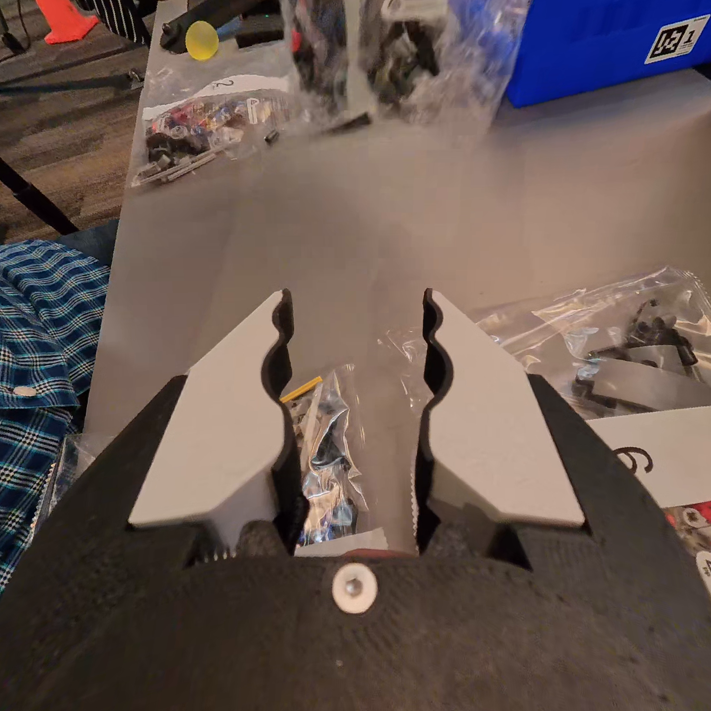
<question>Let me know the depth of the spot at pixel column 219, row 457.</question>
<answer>Depth: 73 millimetres.</answer>
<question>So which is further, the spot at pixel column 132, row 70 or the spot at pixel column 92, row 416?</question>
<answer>It would be the spot at pixel column 132, row 70.</answer>
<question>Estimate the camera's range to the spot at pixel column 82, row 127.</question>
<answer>It's 1948 millimetres away.</answer>
